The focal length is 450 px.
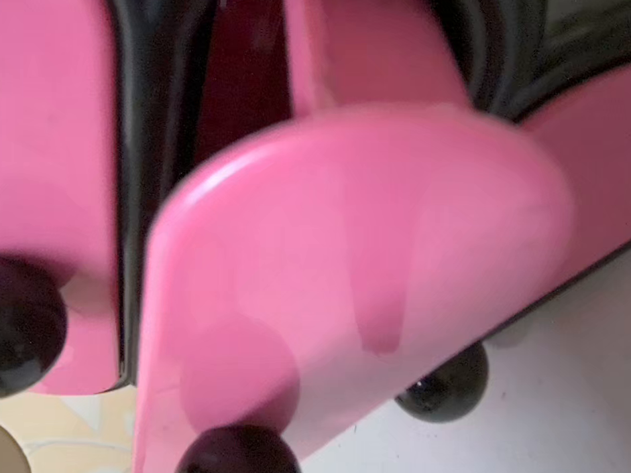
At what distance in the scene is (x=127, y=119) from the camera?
0.07m

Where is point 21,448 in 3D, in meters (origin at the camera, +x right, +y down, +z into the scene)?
(-0.333, 0.224, 0.459)

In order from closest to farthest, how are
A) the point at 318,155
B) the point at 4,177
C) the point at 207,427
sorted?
the point at 318,155
the point at 4,177
the point at 207,427

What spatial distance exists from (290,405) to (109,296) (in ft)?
0.16

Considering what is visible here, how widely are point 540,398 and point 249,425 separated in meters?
0.10

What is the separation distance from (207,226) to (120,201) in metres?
0.03

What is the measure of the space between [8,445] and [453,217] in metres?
0.58

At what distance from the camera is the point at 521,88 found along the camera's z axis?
0.243ft

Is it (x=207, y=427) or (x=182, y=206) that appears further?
(x=207, y=427)

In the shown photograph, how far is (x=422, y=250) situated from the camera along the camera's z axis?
0.218ft

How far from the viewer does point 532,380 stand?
0.15 meters

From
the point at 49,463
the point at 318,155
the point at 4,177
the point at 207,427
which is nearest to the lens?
the point at 318,155

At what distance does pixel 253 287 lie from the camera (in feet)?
0.22

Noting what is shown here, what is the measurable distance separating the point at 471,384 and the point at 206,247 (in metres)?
0.10

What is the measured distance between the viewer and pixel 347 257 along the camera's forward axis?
6.5 centimetres

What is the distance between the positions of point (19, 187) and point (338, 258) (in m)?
0.06

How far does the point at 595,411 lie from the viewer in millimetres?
128

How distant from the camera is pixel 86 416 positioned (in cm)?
50.0

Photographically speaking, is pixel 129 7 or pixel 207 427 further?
pixel 207 427

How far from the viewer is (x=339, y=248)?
6.4 centimetres

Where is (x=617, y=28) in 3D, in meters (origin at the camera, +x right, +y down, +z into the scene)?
(0.045, -0.029, 0.076)

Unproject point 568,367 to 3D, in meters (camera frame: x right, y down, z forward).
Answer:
(0.073, 0.037, 0.138)

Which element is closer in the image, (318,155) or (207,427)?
(318,155)
